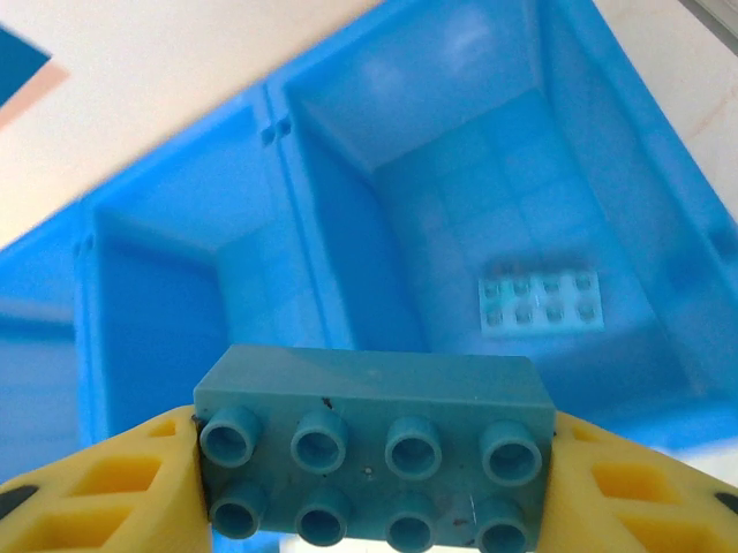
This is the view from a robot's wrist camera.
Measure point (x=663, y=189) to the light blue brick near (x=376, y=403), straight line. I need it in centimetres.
14.7 centimetres.
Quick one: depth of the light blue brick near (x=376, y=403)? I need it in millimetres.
78 millimetres.
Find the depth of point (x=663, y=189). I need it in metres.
0.164 metres.
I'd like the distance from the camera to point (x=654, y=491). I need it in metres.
0.071 metres.
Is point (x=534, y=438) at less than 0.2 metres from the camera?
Yes.
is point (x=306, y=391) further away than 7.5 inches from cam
No.
